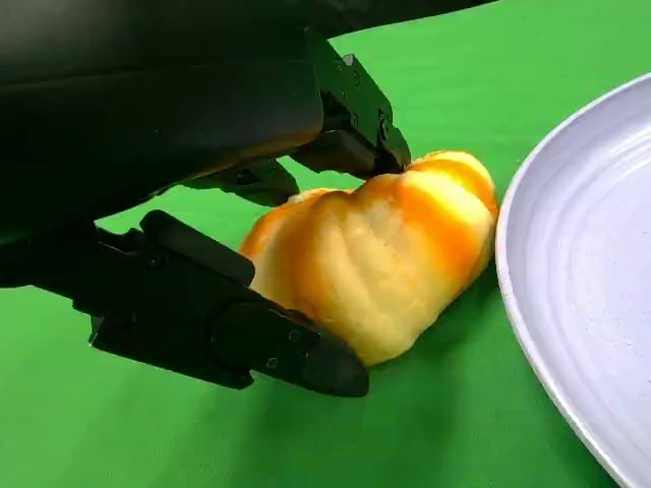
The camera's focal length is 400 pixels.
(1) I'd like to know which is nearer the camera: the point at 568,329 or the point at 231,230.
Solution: the point at 568,329
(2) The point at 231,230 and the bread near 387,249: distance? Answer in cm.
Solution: 14.3 centimeters
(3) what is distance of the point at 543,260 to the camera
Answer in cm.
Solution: 13.3 centimeters
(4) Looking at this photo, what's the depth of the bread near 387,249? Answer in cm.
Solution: 12.6 centimeters
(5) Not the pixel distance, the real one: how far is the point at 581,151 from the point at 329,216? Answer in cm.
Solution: 10.1 centimeters
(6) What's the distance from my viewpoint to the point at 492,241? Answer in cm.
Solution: 13.5 centimeters
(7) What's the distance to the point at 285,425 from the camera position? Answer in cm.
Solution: 13.8 centimeters
